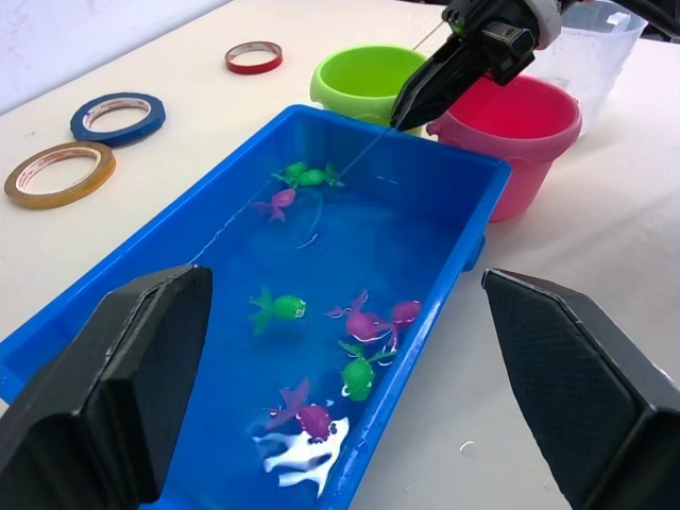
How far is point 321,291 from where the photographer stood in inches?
10.93

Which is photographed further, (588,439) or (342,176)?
(342,176)

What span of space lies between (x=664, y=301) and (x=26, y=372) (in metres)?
0.387

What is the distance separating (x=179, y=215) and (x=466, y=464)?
0.726 feet

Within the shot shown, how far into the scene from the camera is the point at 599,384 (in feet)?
0.200

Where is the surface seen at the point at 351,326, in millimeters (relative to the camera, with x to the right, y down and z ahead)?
(8, 44, 256)

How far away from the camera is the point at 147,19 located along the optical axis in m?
0.635

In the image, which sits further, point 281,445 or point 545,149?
point 545,149

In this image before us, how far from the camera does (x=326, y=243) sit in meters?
0.310

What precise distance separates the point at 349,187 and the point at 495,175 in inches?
4.83

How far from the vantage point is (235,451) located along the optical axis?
214 mm

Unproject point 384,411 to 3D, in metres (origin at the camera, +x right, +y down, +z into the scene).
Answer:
(0.019, 0.064, 0.170)

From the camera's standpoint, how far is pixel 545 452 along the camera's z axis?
0.243ft

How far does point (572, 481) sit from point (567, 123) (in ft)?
0.965

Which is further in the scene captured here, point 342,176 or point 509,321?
point 342,176

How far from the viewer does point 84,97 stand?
51.4 centimetres

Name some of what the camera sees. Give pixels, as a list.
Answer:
- clear cup [598,52]

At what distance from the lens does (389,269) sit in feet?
0.947
